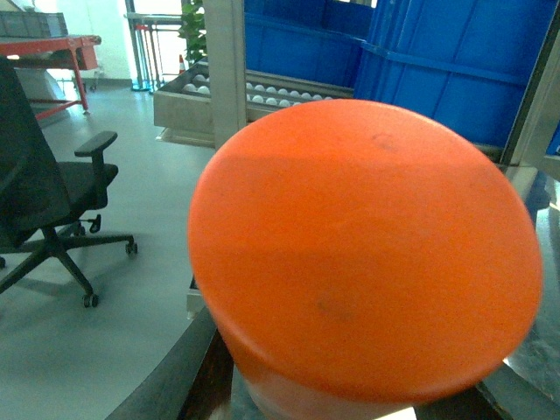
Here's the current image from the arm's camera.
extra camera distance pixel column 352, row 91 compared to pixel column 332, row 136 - 1.038 m
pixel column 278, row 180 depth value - 0.066 m
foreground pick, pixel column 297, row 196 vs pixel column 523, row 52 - Pixel column 297, row 196
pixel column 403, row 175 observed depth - 0.065 m
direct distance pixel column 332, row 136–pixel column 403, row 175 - 0.016 m
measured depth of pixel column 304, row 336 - 0.055 m
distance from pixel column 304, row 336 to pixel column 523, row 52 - 0.900 m
